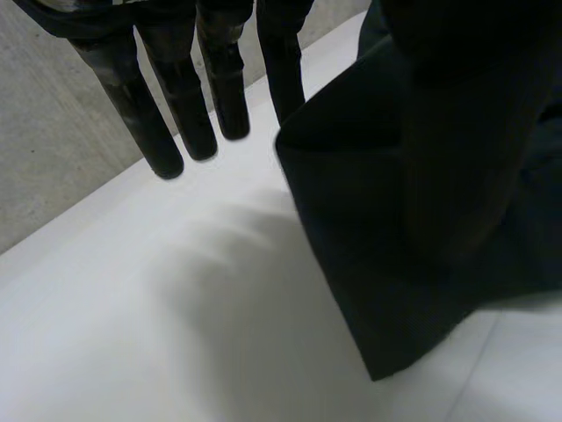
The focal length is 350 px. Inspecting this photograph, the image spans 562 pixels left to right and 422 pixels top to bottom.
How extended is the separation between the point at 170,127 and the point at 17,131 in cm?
21.0

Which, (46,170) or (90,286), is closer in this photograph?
(90,286)

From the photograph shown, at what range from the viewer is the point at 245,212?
354mm

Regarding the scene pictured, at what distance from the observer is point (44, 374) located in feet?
0.89

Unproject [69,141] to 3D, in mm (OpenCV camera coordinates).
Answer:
(-303, -103, 488)

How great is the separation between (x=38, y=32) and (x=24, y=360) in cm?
41.0

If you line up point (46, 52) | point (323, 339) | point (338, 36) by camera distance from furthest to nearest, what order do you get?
point (338, 36) → point (46, 52) → point (323, 339)

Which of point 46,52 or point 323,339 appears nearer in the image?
point 323,339

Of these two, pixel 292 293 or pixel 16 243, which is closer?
pixel 292 293

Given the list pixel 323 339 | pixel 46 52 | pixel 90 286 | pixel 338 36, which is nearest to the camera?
pixel 323 339

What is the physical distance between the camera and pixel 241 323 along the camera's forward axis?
253 mm

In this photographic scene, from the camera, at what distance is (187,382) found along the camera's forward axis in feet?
0.76

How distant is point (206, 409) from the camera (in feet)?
0.70

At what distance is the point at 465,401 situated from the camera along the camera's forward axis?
0.17 m

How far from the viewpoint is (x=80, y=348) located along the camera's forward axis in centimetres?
28.3

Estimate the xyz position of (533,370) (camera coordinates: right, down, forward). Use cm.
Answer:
(12.4, 7.7, 16.8)

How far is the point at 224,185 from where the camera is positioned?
41.0 cm

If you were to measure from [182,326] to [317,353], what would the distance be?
11.2cm

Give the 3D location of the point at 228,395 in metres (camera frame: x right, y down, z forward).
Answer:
(-0.033, 0.114, 0.215)

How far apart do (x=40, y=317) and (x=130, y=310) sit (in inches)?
4.02

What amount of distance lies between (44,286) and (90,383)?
0.16 metres

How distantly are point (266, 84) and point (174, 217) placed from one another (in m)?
0.36

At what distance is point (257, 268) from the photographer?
0.29 m
